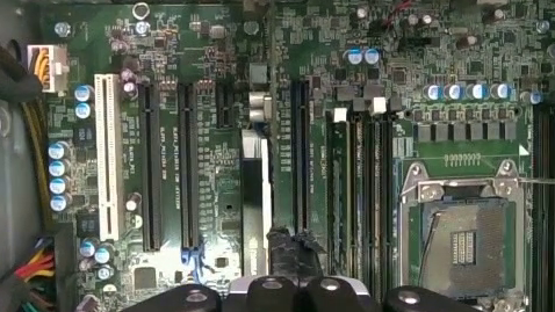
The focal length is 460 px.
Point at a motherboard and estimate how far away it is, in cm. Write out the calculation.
Pixel: (394, 130)
Edges: (49, 153), (535, 149)
Size in pixels = √((535 - 49)² + (153 - 149)²) = 486 px
True size ≈ 27.3 cm
Depth = focal length · true size / size in pixels = 460 · 27.3 / 486 = 25.8 cm
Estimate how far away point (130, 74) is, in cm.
23.8
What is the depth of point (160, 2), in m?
0.247
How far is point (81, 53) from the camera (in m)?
0.242
